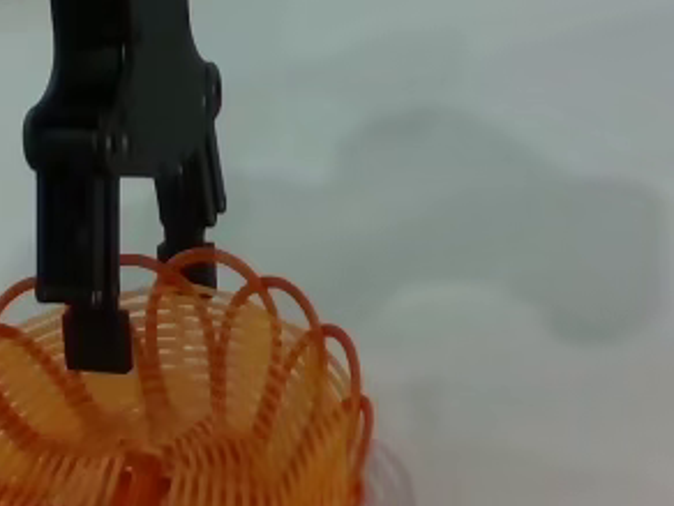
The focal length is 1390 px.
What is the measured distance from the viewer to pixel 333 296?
513 millimetres

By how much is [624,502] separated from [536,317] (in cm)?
9.2

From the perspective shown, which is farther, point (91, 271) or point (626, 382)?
point (626, 382)

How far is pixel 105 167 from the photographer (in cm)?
36.5

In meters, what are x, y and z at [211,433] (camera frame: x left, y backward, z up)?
(0.039, -0.440, -0.056)

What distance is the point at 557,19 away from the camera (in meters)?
0.697

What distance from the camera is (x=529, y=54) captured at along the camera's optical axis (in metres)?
0.667

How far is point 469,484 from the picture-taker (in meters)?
0.432

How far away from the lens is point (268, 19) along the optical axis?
713mm

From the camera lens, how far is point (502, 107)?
0.627m

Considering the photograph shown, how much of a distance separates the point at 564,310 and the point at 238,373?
0.428 feet

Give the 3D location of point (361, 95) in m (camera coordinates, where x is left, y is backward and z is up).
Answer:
(-0.011, -0.640, 0.072)

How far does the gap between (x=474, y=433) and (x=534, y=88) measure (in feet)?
0.768

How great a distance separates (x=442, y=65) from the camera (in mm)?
661

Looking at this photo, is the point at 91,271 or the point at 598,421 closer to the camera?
the point at 91,271

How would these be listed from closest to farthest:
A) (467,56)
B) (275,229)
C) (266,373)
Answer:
(266,373)
(275,229)
(467,56)

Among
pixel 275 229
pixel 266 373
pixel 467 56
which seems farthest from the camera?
pixel 467 56

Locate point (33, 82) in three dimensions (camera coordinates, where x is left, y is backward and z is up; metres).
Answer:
(0.146, -0.663, 0.082)

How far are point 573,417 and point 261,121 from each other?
22.8 cm

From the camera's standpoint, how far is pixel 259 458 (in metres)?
0.429

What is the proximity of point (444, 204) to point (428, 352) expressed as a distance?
0.311ft

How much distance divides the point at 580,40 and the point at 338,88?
0.124 metres
